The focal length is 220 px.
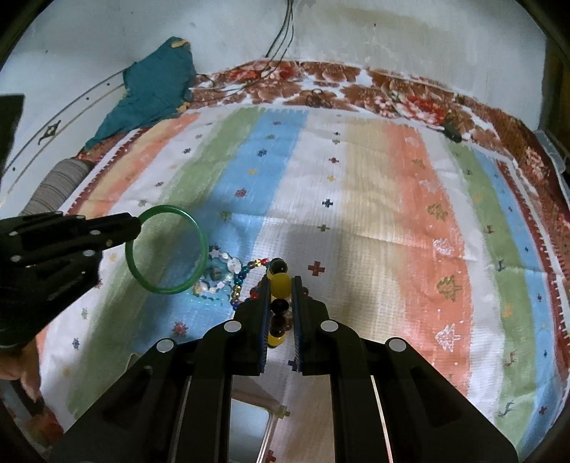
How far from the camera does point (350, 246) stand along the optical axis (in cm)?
27.4

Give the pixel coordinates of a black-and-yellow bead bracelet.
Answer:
[280, 285]

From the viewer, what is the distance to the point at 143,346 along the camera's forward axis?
0.205 m

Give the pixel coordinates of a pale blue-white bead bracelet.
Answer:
(217, 265)

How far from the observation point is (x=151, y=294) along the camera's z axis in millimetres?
250

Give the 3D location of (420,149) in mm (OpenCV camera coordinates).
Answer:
(318, -193, 414)

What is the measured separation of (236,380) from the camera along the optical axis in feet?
0.626

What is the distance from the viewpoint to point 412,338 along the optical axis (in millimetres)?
199

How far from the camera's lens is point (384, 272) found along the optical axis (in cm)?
25.0

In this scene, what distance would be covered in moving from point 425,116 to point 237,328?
2.425ft

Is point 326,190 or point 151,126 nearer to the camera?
point 326,190

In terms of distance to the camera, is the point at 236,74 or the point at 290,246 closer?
the point at 290,246

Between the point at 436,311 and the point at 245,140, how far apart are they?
0.472 meters

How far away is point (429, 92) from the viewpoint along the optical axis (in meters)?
0.537

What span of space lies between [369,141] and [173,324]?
1.615ft

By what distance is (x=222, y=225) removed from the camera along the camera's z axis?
314mm

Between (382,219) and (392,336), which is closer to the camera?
(392,336)

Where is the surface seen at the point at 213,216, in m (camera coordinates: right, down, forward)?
(-0.110, -0.025, 0.326)

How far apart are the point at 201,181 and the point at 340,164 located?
0.259 meters
